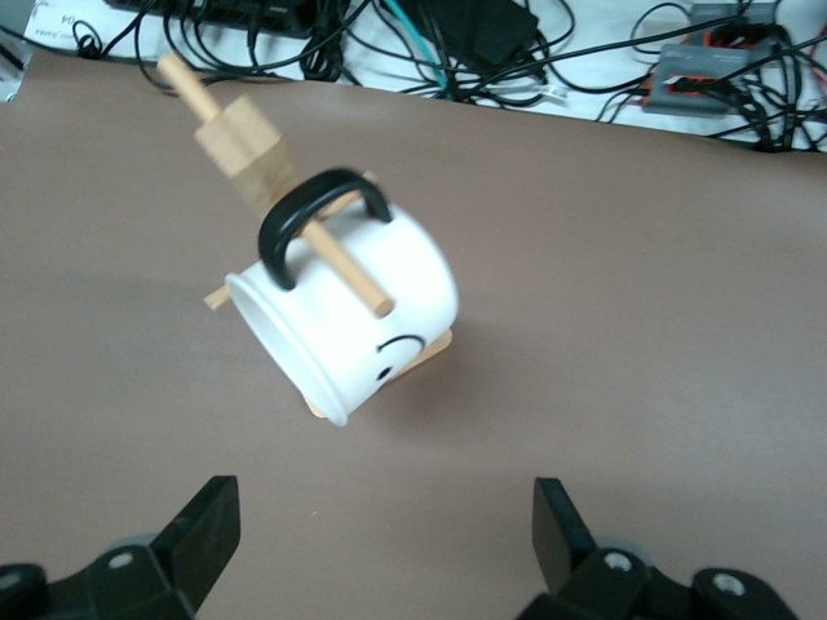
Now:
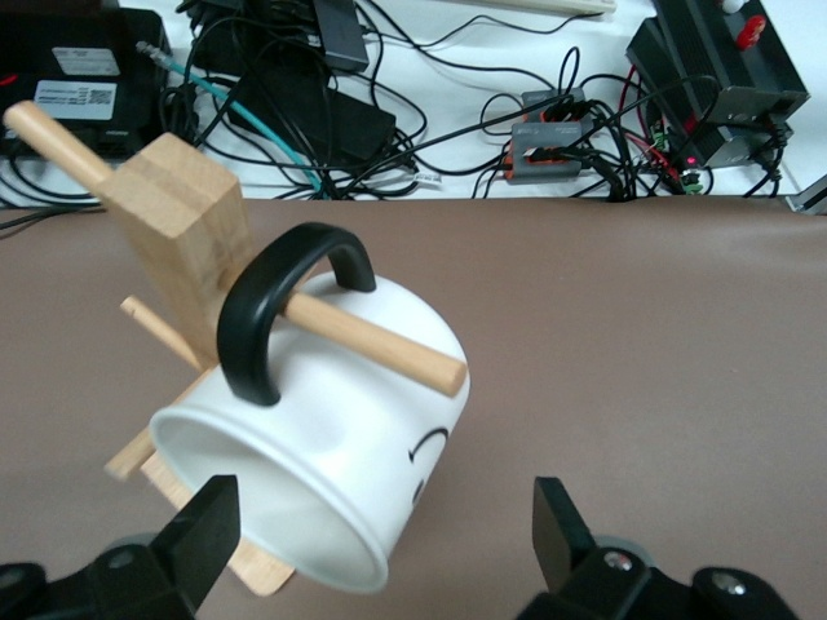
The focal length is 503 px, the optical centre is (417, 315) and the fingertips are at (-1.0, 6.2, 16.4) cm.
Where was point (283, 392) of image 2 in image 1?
[298, 282]
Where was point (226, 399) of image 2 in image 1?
[262, 278]
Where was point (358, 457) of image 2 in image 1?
[335, 339]
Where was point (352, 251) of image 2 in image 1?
[368, 193]
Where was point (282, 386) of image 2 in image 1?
[298, 278]
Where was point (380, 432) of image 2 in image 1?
[354, 326]
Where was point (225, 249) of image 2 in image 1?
[274, 180]
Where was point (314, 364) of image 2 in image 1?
[323, 268]
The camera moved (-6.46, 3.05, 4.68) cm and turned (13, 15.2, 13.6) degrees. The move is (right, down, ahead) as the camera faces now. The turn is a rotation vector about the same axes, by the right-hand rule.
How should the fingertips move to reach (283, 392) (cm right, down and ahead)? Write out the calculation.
In image 1: (298, 282)
Lens distortion: small
With the camera's turn undone = (298, 282) rotated by (-13, -15.2, -13.6) degrees = (150, 449)
Parallax in x = 150 - 283 = -133 px
Pixels from centre = 150 - 417 = -267 px
Depth = (focal length · move right - pixels from centre · move ahead) / parallax = (503 · (-6.46) - (-267) · 4.68) / (-133) = (-3249.38 - (-1249.56)) / (-133) = -1999.82 / (-133) = 15.0 cm
Right of the camera = (x - centre x) · depth / focal length = (283 - 417) · 15.0 / 503 = -4.0 cm
Down from the camera = (y - centre y) · depth / focal length = (392 - 315) · 15.0 / 503 = 2.3 cm
Offset = (right, down, depth) - fingertips = (-4.0, 2.3, 15.0) - (-1.0, 6.2, 16.4) = (-3.0, -3.9, -1.4) cm
If I closed now, would that point be between the fingertips? no
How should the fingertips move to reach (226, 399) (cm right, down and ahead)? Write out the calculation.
In image 1: (262, 278)
Lens distortion: small
With the camera's turn undone = (262, 278) rotated by (-13, -15.2, -13.6) degrees = (104, 456)
Parallax in x = 104 - 226 = -122 px
Pixels from centre = 104 - 417 = -313 px
Depth = (focal length · move right - pixels from centre · move ahead) / parallax = (503 · (-6.46) - (-313) · 4.68) / (-122) = (-3249.38 - (-1464.84)) / (-122) = -1784.54 / (-122) = 14.6 cm
Right of the camera = (x - centre x) · depth / focal length = (226 - 417) · 14.6 / 503 = -5.5 cm
Down from the camera = (y - centre y) · depth / focal length = (399 - 315) · 14.6 / 503 = 2.4 cm
Offset = (right, down, depth) - fingertips = (-5.5, 2.4, 14.6) - (-1.0, 6.2, 16.4) = (-4.5, -3.8, -1.8) cm
If I closed now, would that point be between the fingertips? no
